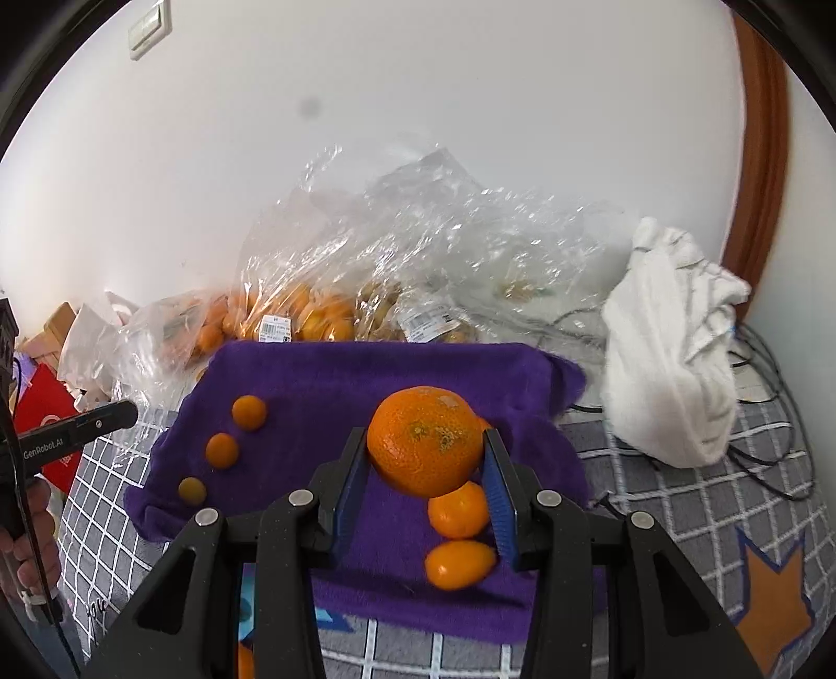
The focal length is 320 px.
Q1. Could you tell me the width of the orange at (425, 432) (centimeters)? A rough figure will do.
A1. 4

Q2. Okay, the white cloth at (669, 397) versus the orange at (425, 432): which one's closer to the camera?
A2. orange

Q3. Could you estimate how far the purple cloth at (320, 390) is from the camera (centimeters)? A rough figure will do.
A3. 30

